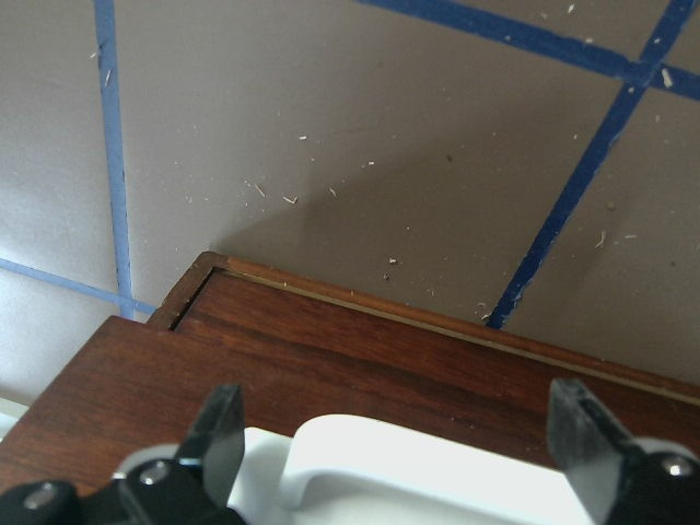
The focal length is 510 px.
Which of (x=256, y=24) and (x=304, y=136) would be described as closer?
(x=256, y=24)

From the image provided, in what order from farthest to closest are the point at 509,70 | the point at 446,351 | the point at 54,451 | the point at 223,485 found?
1. the point at 446,351
2. the point at 509,70
3. the point at 54,451
4. the point at 223,485

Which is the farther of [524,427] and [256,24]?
[524,427]

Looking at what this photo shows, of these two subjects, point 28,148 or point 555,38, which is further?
point 28,148

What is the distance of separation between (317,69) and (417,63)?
46 millimetres

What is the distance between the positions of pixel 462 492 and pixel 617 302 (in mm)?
160

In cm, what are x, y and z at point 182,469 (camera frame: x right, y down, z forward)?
(-3.4, 4.1, 9.9)

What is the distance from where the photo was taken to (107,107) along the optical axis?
0.887 ft

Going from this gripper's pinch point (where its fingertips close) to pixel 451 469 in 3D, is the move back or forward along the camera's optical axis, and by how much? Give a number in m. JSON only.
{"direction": "forward", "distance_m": 0.020}

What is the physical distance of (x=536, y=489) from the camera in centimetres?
16.7

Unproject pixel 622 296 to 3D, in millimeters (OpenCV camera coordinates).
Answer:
(144, 19, 278)

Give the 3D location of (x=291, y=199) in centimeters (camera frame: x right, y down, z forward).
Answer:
(-3.7, -3.4, 28.2)

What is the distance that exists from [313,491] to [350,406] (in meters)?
0.063

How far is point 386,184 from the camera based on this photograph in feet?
0.869

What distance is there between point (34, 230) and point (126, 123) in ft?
0.396

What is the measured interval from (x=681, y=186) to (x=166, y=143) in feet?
0.847

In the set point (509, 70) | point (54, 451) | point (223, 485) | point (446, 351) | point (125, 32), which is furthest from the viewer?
point (446, 351)

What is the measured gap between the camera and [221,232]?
1.002 ft

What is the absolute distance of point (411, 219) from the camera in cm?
27.5

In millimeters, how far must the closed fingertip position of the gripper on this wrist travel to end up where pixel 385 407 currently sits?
101

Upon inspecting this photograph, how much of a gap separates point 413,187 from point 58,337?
0.315 metres

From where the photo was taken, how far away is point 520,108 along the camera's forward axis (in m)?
0.229

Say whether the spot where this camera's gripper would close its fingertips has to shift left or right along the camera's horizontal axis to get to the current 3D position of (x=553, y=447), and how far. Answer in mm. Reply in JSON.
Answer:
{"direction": "right", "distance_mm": 41}

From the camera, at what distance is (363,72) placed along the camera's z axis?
233mm

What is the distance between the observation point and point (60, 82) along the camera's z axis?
26.7 centimetres

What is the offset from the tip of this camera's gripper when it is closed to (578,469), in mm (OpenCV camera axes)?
(41, 11, -37)

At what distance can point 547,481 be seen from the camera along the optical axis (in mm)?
167
